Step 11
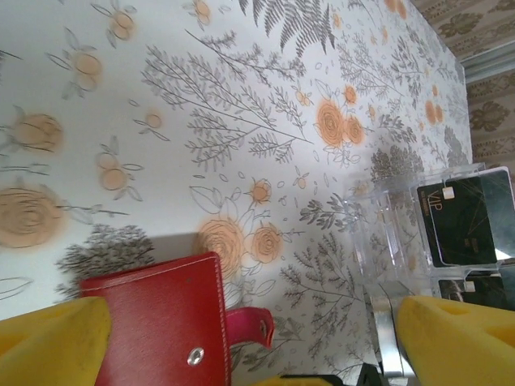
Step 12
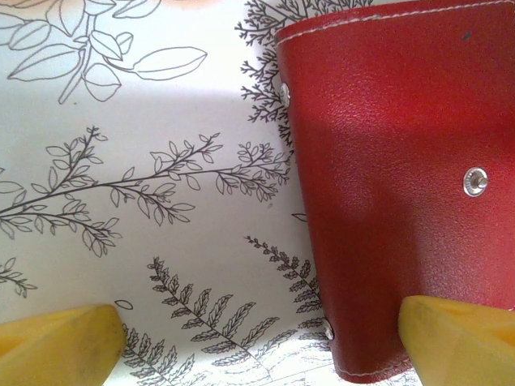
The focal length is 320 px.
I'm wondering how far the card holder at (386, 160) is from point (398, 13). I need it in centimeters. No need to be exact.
roughly 4 centimeters
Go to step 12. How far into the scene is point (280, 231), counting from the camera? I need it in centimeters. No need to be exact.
10 centimeters or so.
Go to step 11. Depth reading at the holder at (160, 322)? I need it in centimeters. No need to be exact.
About 15 centimeters.
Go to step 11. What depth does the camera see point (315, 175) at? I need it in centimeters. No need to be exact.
Its depth is about 28 centimeters.
